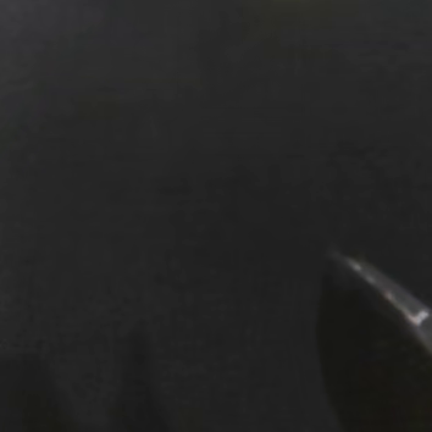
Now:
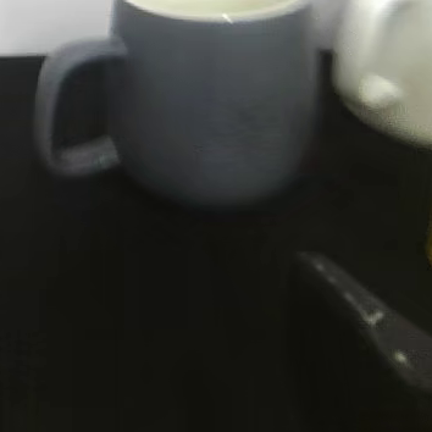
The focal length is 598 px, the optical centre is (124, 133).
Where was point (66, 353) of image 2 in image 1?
[96, 6]
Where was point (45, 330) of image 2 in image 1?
[87, 1]
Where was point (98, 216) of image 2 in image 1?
out of view
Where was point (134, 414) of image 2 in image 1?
[124, 19]
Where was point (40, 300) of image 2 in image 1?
out of view
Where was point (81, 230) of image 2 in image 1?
out of view
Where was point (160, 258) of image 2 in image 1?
out of view
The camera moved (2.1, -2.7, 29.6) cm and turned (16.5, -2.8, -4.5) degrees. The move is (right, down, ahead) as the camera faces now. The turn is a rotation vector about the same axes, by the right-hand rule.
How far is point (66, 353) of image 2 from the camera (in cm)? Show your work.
In image 1: (96, 6)
Lens distortion: small
Corrected for the turn = (96, 6) rotated by (-16.5, 2.8, 4.5) degrees = (129, 179)
Parallax in y = 179 - 353 = -174 px
Pixels from centre = 179 - 133 = 46 px
Depth = (focal length * move down - pixels from centre * move ahead) / parallax = (598 * (-2.7) - 46 * 29.6) / (-174) = (-1614.6 - 1361.6) / (-174) = -2976.2 / (-174) = 17.1 cm
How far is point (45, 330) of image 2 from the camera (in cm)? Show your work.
In image 1: (87, 1)
Lens distortion: small
Corrected for the turn = (87, 1) rotated by (-16.5, 2.8, 4.5) degrees = (120, 174)
Parallax in y = 174 - 330 = -156 px
Pixels from centre = 174 - 133 = 41 px
Depth = (focal length * move down - pixels from centre * move ahead) / parallax = (598 * (-2.7) - 41 * 29.6) / (-156) = (-1614.6 - 1213.6) / (-156) = -2828.2 / (-156) = 18.1 cm
